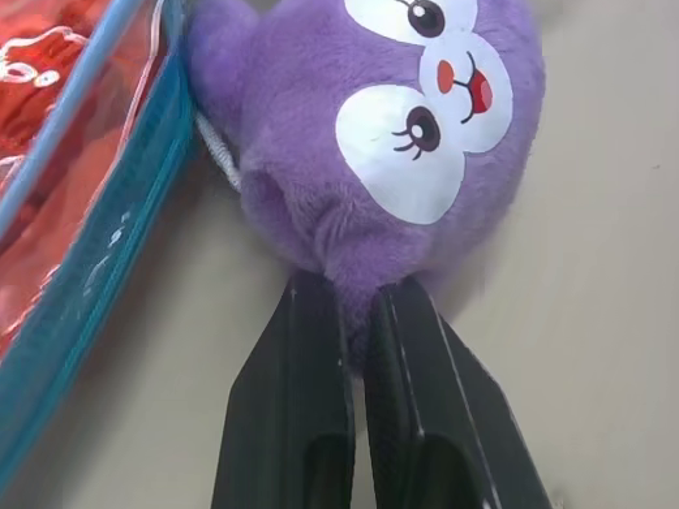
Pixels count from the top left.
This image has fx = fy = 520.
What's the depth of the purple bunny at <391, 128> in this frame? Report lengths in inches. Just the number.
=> 3.8
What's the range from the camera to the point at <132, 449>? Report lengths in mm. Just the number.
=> 140
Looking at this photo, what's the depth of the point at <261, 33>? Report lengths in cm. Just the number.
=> 11.4
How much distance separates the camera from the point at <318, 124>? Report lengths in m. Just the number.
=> 0.098
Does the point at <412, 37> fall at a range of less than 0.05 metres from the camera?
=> no
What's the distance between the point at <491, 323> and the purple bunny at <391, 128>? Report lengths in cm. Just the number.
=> 7.6
